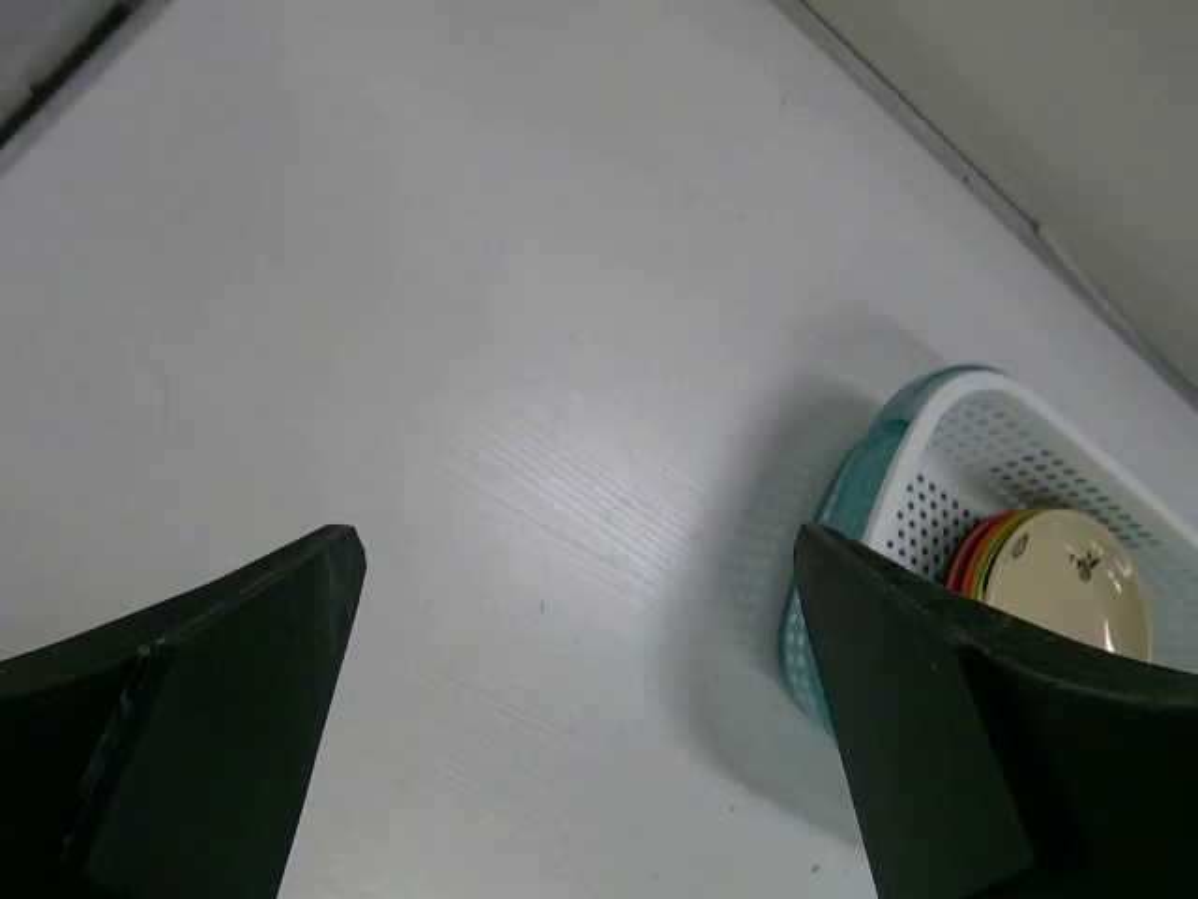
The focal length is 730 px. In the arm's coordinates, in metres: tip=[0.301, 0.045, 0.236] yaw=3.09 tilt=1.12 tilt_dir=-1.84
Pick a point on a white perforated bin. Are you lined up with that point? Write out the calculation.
White perforated bin: at (983, 448)
Going straight down, the gripper lands at: (401, 573)
Gap right in the picture ≈ 0.356 m
Gap up in the picture ≈ 0.081 m
Picture right, in the arm's axes = (cos(yaw), sin(yaw)) = (cos(3.09), sin(3.09)) = (-0.999, 0.052)
Picture up, in the arm's axes = (-sin(yaw), cos(yaw)) = (-0.052, -0.999)
Move = gap right · picture right + gap up · picture up = 0.356 · (-0.999, 0.052) + 0.081 · (-0.052, -0.999) = (-0.360, -0.062) m
Target = tip + move = (0.301, 0.045) + (-0.360, -0.062) = (-0.059, -0.017) m
Distance to move = √((-0.360)² + (-0.062)²) = 0.365 m
Lined up (within 0.02 m)? 0.365 ≥ 0.02, so no
